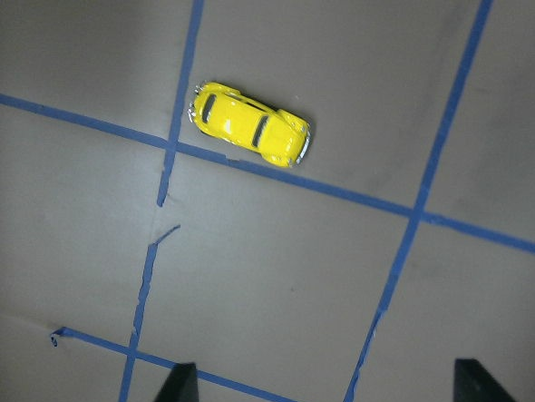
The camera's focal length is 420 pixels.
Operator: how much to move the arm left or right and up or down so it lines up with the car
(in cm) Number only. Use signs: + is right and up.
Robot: [-7.0, +12.8]
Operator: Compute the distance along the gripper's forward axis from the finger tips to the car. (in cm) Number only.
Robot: 22.2
